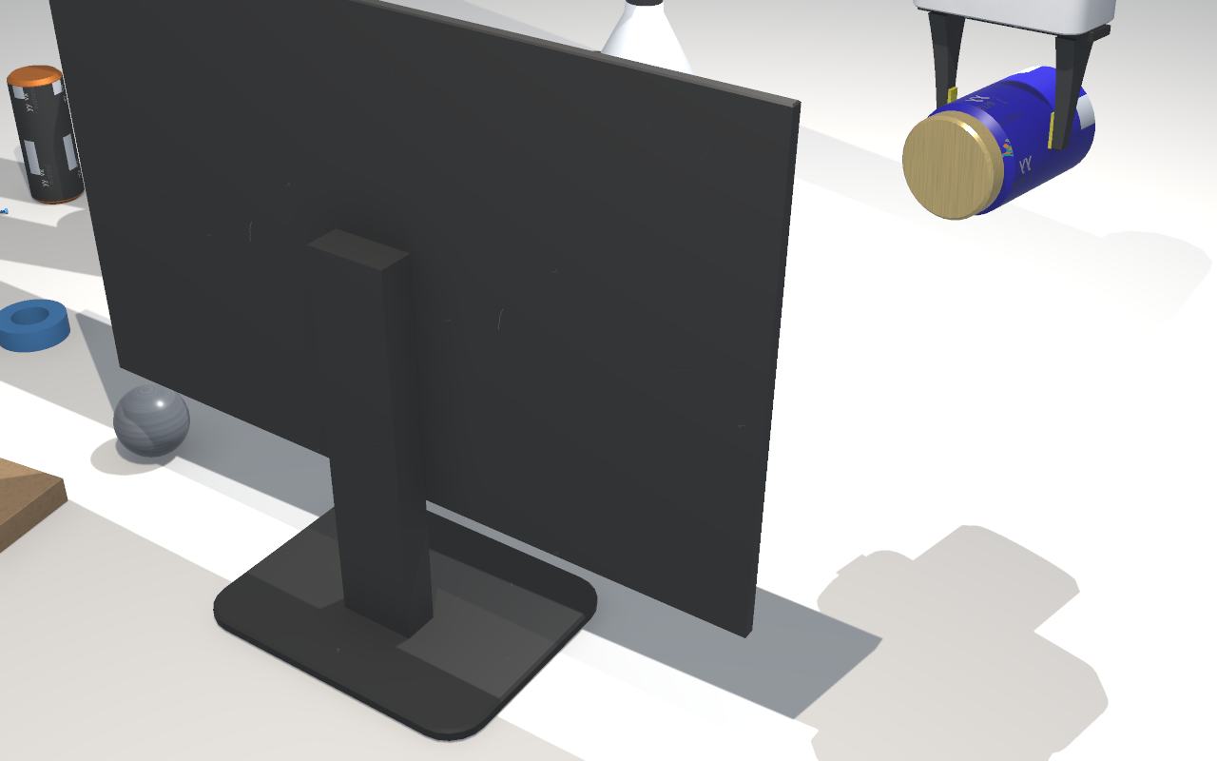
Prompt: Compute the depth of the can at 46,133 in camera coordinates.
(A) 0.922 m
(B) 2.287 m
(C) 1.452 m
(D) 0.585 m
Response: (C)

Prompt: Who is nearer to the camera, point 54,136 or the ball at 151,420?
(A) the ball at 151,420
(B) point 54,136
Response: (A)

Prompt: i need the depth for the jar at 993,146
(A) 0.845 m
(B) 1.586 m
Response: (A)

